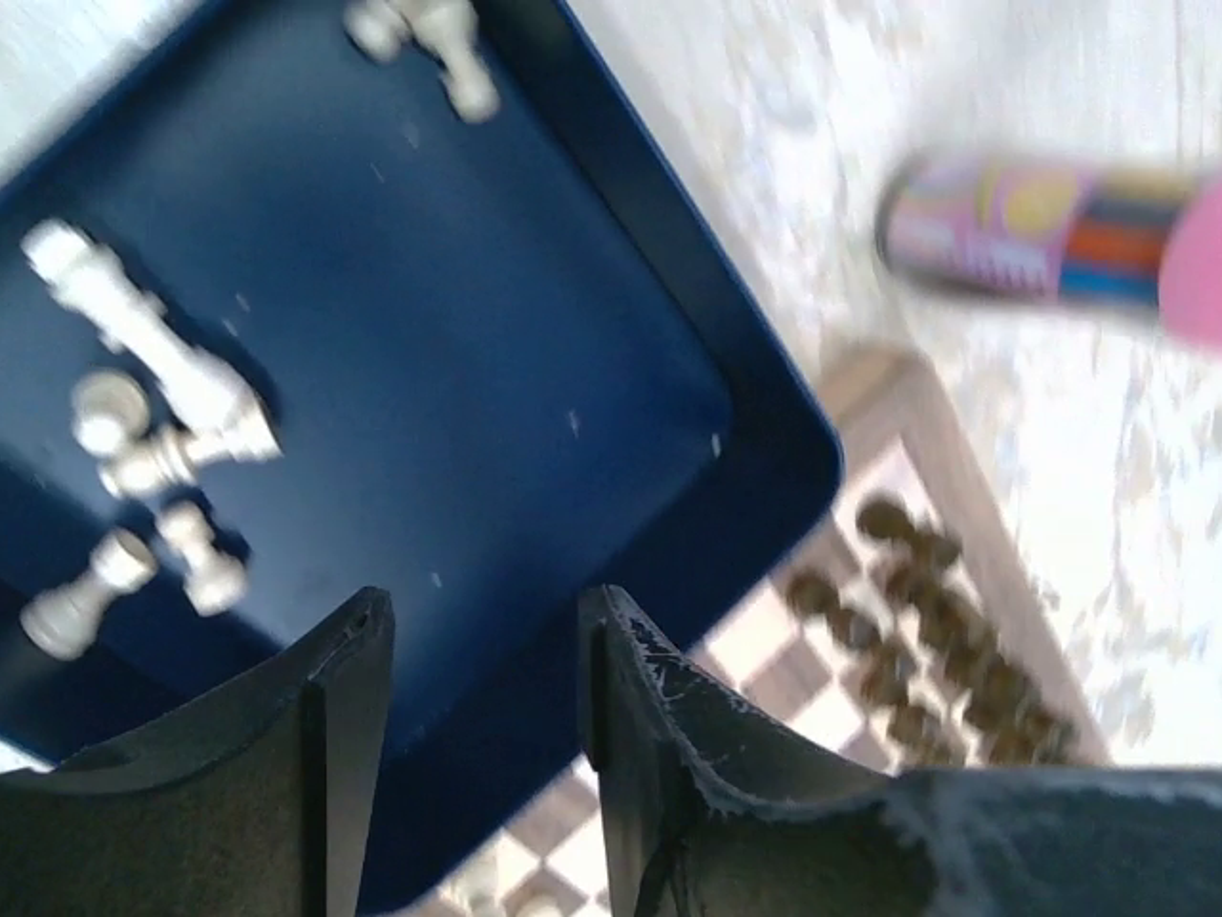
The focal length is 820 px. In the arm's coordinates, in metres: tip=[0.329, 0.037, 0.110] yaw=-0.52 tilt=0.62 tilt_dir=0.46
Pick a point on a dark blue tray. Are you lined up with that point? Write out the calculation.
Dark blue tray: at (463, 285)
Where the gripper would land if lowered straight down: (386, 453)
Offset right in the image ≈ 0.023 m
Offset up in the image ≈ 0.047 m
Image right, in the arm's axes = (cos(yaw), sin(yaw)) = (cos(-0.52), sin(-0.52)) = (0.868, -0.497)
Image up, in the arm's axes = (-sin(yaw), cos(yaw)) = (0.497, 0.868)
Move = offset right × image right + offset up × image up = 0.023 × (0.868, -0.497) + 0.047 × (0.497, 0.868) = (0.043, 0.029) m
New position = tip + move = (0.329, 0.037) + (0.043, 0.029) = (0.372, 0.066) m
Distance to move = √(0.043² + 0.029²) = 0.052 m
Lined up (within 0.02 m)? 0.052 ≥ 0.02, so no
